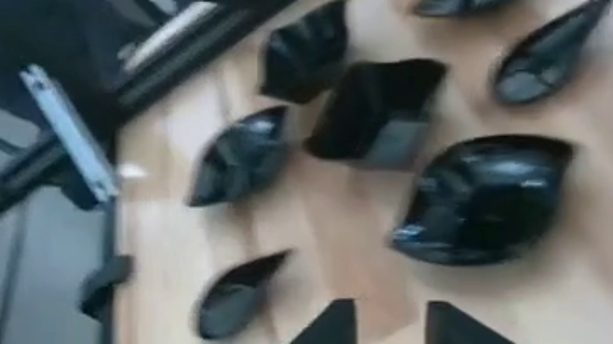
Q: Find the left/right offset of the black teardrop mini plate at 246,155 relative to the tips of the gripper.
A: 8.5 cm to the left.
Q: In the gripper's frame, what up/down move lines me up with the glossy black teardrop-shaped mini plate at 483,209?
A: 3.7 cm down.
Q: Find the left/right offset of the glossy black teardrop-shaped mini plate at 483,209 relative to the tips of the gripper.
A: 6.6 cm to the right.
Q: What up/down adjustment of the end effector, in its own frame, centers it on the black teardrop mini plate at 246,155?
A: 4.3 cm down.
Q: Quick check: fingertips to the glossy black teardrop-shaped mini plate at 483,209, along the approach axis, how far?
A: 17.9 cm.
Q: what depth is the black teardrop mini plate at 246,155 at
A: 43.6 cm.
